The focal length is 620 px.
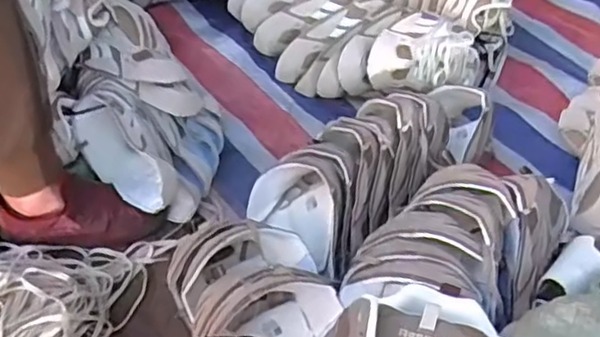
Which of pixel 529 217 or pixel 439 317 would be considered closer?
pixel 439 317

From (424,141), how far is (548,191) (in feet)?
0.619

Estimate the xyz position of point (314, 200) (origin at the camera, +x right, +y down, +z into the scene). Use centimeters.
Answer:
(2.1, 4.8, 91.8)

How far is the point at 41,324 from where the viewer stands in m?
0.779

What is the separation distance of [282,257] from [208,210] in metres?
0.183

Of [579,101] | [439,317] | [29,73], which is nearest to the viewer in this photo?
[439,317]

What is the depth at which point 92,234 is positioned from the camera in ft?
2.969

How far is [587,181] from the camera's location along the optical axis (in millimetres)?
918

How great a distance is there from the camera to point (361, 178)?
0.853m

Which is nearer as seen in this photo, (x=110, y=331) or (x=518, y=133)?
(x=110, y=331)

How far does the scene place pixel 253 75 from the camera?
44.38 inches

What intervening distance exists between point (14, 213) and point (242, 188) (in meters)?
0.340

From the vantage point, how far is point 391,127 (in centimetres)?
89.0

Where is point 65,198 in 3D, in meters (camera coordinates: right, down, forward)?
(-0.327, 0.042, 0.864)

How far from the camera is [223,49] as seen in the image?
116.0 cm

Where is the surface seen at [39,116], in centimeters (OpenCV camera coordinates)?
(-33.5, -6.7, 79.7)

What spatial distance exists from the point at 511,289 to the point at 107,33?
2.228 feet

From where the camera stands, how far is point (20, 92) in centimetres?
74.6

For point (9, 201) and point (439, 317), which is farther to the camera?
point (9, 201)

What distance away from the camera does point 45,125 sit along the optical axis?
80.9 cm

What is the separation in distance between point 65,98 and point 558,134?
81.2 cm

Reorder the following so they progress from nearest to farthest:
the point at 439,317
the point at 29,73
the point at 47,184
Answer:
the point at 439,317
the point at 29,73
the point at 47,184

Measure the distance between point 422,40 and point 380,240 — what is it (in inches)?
14.48
